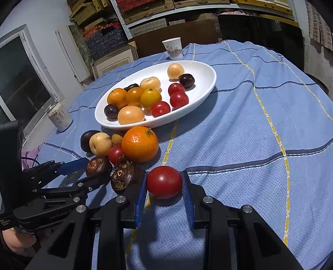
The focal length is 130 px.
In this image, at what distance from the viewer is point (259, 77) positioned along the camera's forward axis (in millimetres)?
226

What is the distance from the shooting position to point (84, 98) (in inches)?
18.31

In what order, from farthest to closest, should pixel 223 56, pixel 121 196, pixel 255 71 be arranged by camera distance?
pixel 223 56, pixel 255 71, pixel 121 196

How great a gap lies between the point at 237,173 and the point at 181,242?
8.9 cm

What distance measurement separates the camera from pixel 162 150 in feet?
0.58

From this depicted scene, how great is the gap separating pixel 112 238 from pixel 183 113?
0.530 ft

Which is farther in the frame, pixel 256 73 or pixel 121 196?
pixel 256 73

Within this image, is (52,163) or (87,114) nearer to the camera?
(52,163)

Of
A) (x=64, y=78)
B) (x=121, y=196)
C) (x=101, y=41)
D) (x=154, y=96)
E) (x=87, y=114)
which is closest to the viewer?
(x=121, y=196)

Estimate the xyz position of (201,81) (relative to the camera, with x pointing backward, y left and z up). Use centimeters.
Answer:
(-24.8, -7.0, 10.8)

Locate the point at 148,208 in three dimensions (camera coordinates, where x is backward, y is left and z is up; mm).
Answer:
(-123, 19, -76)

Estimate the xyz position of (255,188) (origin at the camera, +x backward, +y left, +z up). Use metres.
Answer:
(-0.102, -0.088, -0.052)

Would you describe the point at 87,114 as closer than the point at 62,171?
No

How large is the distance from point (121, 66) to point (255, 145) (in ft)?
2.42

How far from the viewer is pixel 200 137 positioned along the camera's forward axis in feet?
0.56

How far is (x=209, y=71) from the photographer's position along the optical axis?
23.2 centimetres

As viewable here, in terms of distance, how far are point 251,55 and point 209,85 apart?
31.5 cm

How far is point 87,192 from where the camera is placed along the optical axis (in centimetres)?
12.3

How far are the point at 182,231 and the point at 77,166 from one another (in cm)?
17.7

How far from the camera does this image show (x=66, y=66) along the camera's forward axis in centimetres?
105.2

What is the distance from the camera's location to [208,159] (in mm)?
143

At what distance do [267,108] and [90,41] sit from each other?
1.91m

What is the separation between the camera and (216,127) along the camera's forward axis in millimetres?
168
